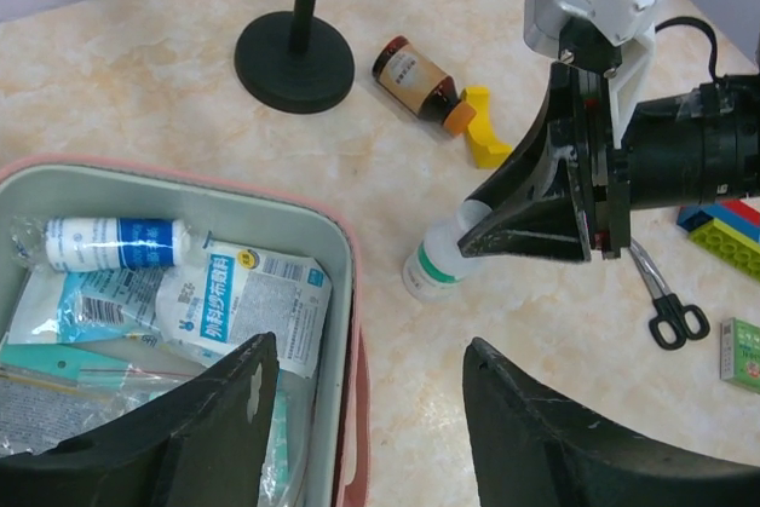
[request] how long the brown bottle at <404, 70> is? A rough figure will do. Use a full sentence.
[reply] End to end, the brown bottle at <404, 70> spans about 99 mm.
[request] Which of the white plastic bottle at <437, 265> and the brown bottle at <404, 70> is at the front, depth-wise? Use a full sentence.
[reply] Between the white plastic bottle at <437, 265> and the brown bottle at <404, 70>, the one that comes first in depth is the white plastic bottle.
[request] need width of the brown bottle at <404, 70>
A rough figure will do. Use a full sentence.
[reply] The real-world width of the brown bottle at <404, 70> is close to 43 mm.
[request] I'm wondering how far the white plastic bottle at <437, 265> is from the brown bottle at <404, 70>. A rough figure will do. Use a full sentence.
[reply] Going straight from the brown bottle at <404, 70> to the white plastic bottle at <437, 265> covers 200 mm.
